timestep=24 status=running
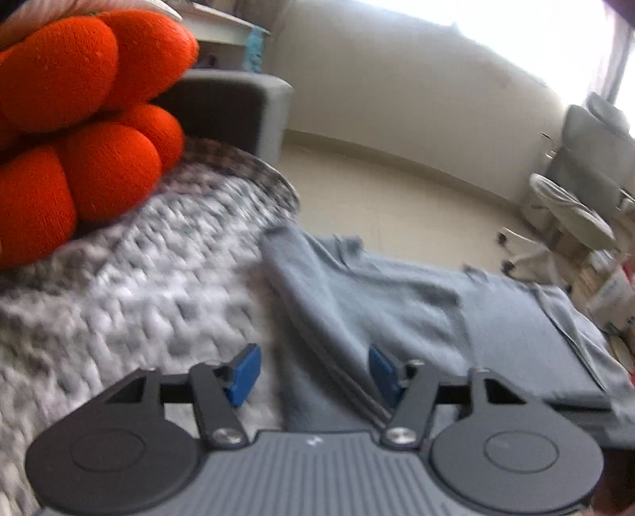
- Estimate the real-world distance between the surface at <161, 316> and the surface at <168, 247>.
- That's roughly 0.099 m.
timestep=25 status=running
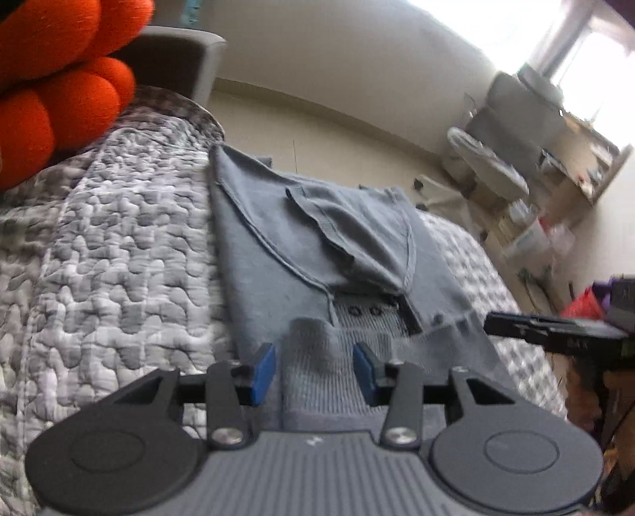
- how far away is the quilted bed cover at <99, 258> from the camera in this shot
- Its depth is about 0.191 m.
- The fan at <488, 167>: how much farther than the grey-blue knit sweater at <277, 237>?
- About 0.877 m.
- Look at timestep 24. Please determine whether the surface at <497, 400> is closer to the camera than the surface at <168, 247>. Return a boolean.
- true
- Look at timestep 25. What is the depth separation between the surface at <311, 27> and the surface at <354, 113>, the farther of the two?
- The surface at <354, 113> sits 0.516 m further back.
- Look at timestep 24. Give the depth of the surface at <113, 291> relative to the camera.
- It's 0.184 m away.
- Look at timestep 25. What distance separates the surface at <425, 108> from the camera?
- 1.873 m or so.
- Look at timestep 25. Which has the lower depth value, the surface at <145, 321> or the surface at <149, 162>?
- Going with the surface at <145, 321>.
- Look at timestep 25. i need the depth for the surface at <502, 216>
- About 1.804 m.
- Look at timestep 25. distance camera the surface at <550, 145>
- 1.312 m or so.
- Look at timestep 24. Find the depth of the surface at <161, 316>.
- Maybe 0.178 m.
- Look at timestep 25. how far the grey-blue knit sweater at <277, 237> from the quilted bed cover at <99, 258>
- Estimated: 0.161 m.
